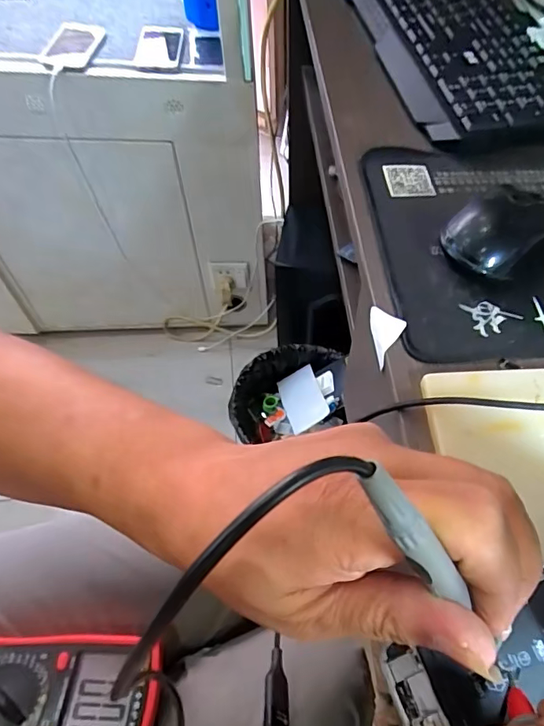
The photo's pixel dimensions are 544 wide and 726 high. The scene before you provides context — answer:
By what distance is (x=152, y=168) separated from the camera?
3.067 ft

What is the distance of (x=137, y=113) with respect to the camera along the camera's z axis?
2.835 feet

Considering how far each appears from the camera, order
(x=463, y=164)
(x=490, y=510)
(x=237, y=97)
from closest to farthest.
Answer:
(x=490, y=510), (x=463, y=164), (x=237, y=97)

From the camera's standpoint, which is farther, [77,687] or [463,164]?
[463,164]

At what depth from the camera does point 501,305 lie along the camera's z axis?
0.994 ft

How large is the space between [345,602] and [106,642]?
291mm

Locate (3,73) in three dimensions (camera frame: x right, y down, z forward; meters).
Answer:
(-0.380, -0.414, 0.837)

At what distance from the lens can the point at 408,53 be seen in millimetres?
465

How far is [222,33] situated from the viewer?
2.854 feet

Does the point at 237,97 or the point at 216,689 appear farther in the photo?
the point at 237,97

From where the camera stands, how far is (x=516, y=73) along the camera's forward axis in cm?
43.7

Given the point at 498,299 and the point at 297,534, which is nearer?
the point at 297,534

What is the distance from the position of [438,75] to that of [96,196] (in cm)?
69.0

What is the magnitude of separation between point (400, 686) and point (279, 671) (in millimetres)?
175

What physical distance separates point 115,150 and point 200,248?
0.796 feet

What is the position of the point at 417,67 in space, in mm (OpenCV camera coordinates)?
(137, -260, 448)

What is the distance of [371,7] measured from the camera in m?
0.527

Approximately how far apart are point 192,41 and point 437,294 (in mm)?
765

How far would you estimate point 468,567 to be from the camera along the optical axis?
0.397ft

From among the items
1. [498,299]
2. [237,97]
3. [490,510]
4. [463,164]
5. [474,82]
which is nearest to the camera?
[490,510]

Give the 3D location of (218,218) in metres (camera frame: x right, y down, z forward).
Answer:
(-0.092, -0.276, 1.019)

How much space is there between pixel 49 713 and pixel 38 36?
934mm

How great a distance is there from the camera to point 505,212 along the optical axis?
31.0 cm
